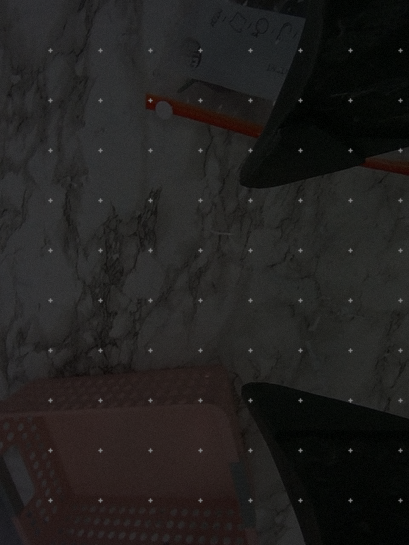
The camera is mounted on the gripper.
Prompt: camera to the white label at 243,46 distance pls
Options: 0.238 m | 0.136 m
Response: 0.238 m

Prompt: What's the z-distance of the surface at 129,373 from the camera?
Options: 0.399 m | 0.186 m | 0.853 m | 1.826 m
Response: 0.399 m

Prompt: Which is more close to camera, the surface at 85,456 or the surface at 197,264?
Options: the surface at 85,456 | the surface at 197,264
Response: the surface at 197,264

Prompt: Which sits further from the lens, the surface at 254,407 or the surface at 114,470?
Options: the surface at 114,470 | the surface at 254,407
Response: the surface at 114,470

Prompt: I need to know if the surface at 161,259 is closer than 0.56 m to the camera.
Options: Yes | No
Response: Yes

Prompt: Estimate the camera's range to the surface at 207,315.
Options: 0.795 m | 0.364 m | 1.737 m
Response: 0.364 m

